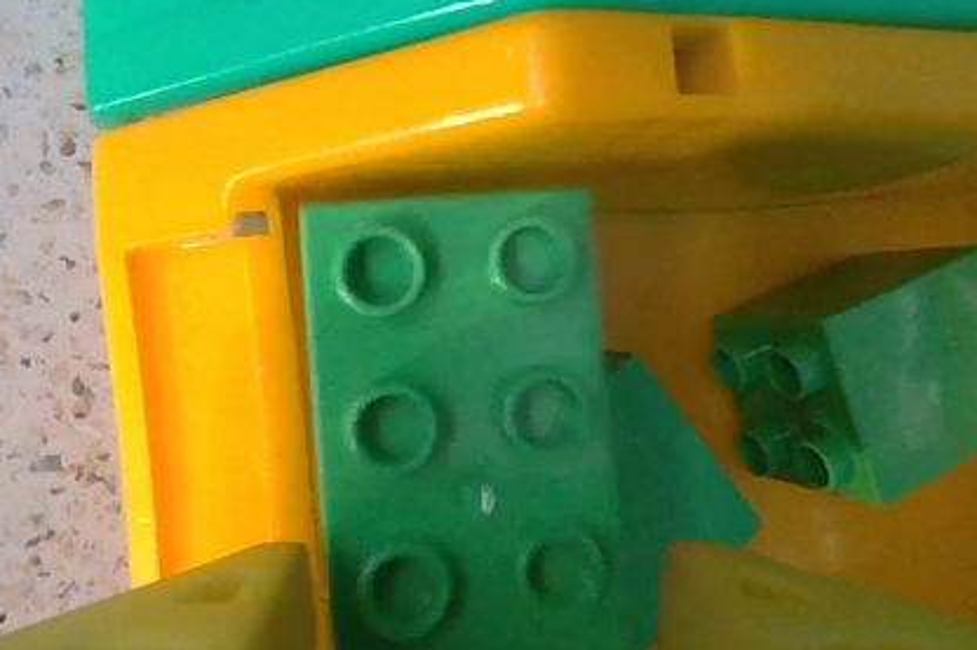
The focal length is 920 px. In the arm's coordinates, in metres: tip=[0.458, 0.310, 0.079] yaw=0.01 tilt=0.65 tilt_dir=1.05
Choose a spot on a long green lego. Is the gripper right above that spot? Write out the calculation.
Long green lego: pixel (459, 428)
Where the gripper would land: (486, 590)
Gap right in the picture ≈ -0.004 m
Gap up in the picture ≈ 0.017 m
Picture right, in the arm's axes = (cos(yaw), sin(yaw)) = (cos(0.01), sin(0.01)) = (1.000, 0.010)
Picture up, in the arm's axes = (-sin(yaw), cos(yaw)) = (-0.010, 1.000)
Move = gap right * picture right + gap up * picture up = -0.004 * (1.000, 0.010) + 0.017 * (-0.010, 1.000) = (-0.004, 0.017) m
Target = tip + move = (0.458, 0.310) + (-0.004, 0.017) = (0.454, 0.327) m
Distance to move = sqrt((-0.004)^2 + 0.017^2) = 0.017 m
Lined up (within 0.02 m)? 0.017 < 0.02, so yes
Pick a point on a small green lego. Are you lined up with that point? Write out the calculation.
Small green lego: pixel (870, 367)
Where the gripper would land: (486, 590)
Gap right in the picture ≈ 0.075 m
Gap up in the picture ≈ 0.020 m
Picture right, in the arm's axes = (cos(yaw), sin(yaw)) = (cos(0.01), sin(0.01)) = (1.000, 0.010)
Picture up, in the arm's axes = (-sin(yaw), cos(yaw)) = (-0.010, 1.000)
Move = gap right * picture right + gap up * picture up = 0.075 * (1.000, 0.010) + 0.020 * (-0.010, 1.000) = (0.075, 0.021) m
Target = tip + move = (0.458, 0.310) + (0.075, 0.021) = (0.533, 0.331) m
Distance to move = sqrt(0.075^2 + 0.021^2) = 0.078 m
Lined up (within 0.02 m)? 0.078 >= 0.02, so no
